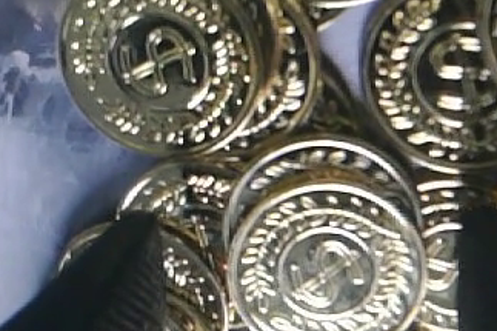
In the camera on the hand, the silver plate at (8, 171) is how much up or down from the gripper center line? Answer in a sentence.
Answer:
To line the gripper up with the silver plate at (8, 171) in its own frame, it must move 5 millimeters up.
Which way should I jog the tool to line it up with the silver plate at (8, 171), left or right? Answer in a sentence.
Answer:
Relative to my fingers, the silver plate at (8, 171) is on my left.
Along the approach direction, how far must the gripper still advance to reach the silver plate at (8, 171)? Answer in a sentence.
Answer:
The axial distance from the jaws to the silver plate at (8, 171) is 23 millimeters.
